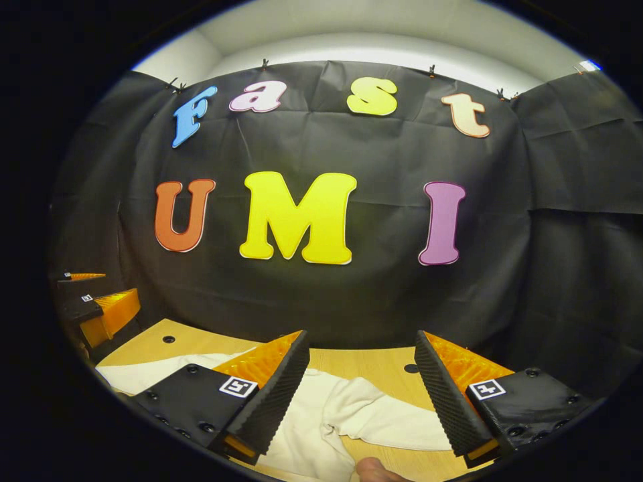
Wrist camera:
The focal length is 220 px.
Estimate depth: the spot at (444,296). Roughly is fine. Spell it out. Six hundred ninety-eight millimetres
I'm wondering how far the spot at (348,162) is from the spot at (444,296). Roughly is fine. Spell it out. Six hundred eighty-four millimetres
Depth to the spot at (278,327), please. Roughly is fine. Spell it out. Seven hundred thirty-seven millimetres
How far is the spot at (200,153) from where the picture was taken? Roughly is fine. Spell it out. Seven hundred sixty millimetres
Can you tell how far the spot at (485,325) is from the camera? Roughly is fine. Spell it out. Six hundred fifty-six millimetres
